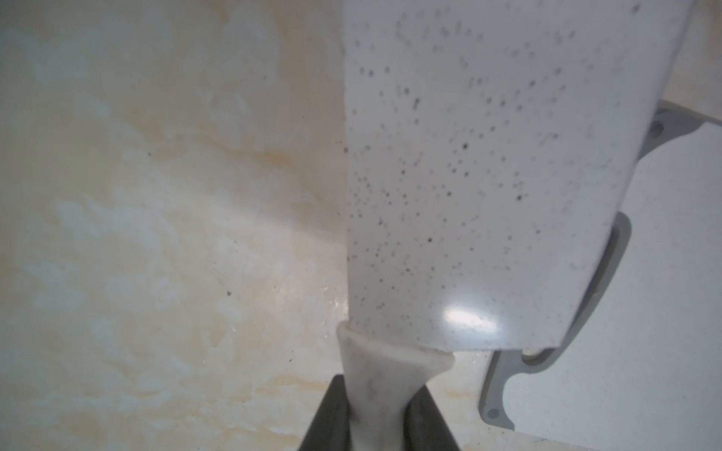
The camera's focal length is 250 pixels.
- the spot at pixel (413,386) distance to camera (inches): 2.9
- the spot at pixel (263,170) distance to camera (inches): 4.6
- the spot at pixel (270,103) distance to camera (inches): 4.3
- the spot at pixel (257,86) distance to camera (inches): 4.2
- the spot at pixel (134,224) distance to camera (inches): 4.8
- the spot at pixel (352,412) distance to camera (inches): 3.0
